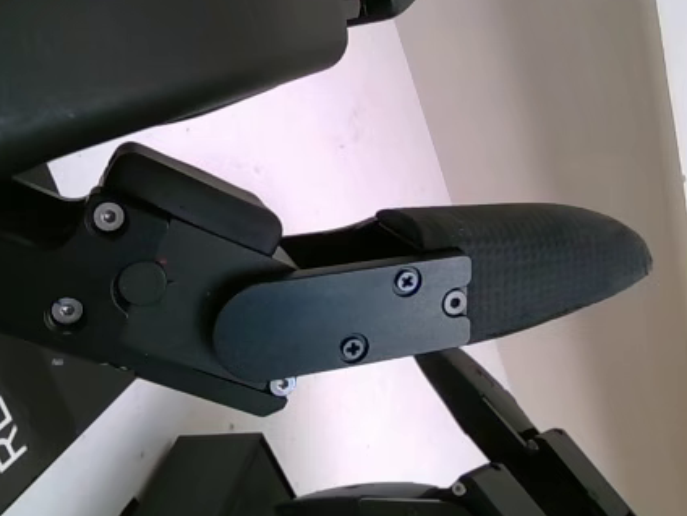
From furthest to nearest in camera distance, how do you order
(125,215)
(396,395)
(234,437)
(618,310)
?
(618,310) → (396,395) → (234,437) → (125,215)

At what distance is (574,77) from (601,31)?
0.032 metres

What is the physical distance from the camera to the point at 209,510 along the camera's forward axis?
145 millimetres

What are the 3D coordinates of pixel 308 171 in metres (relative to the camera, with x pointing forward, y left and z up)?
(0.256, 0.014, 0.035)

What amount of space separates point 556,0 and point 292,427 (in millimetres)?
298

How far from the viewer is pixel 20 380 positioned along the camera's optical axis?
102 mm

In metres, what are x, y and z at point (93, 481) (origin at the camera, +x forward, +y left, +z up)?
(0.148, 0.058, -0.052)

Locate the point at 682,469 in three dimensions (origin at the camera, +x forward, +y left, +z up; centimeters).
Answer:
(57.1, -28.5, -17.7)

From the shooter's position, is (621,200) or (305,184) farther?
(621,200)

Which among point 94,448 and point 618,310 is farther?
point 618,310

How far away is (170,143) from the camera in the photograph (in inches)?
7.05

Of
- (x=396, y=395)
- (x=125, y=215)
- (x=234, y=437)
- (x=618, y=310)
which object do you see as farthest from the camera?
(x=618, y=310)

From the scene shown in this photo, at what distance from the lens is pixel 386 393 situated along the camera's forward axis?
31.5 cm

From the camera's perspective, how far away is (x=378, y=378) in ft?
1.009

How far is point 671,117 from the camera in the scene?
39.4 centimetres

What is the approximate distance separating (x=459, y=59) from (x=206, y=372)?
391mm

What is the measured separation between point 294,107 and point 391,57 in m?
0.133

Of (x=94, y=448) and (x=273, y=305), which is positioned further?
(x=94, y=448)

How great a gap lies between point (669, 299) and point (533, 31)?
0.219 meters

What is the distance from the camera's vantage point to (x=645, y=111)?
1.304ft

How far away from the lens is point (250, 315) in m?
0.071

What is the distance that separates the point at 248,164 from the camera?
8.51 inches

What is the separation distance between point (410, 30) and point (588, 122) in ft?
0.431
